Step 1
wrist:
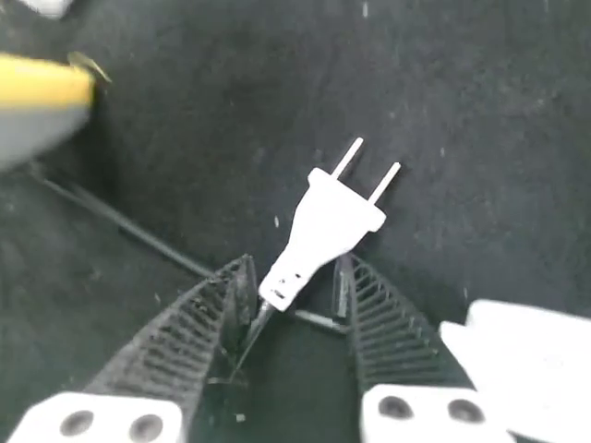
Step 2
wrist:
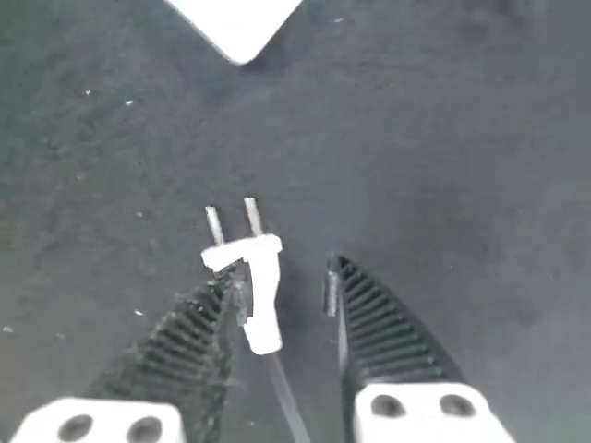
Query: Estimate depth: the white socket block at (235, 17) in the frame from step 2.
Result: Around 12.2 centimeters
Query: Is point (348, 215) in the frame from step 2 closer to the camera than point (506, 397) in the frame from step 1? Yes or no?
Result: No
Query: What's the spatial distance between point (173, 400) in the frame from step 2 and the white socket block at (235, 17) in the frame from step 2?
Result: Around 10.2 centimeters
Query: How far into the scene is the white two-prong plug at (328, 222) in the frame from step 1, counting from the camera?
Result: Around 11.7 centimeters
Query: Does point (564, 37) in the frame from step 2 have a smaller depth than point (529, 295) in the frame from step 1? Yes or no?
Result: No
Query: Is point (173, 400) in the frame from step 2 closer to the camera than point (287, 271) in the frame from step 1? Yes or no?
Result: Yes
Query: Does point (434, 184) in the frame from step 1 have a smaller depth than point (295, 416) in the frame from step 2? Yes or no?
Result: Yes
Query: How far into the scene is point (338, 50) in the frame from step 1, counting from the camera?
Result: Around 12.5 centimeters
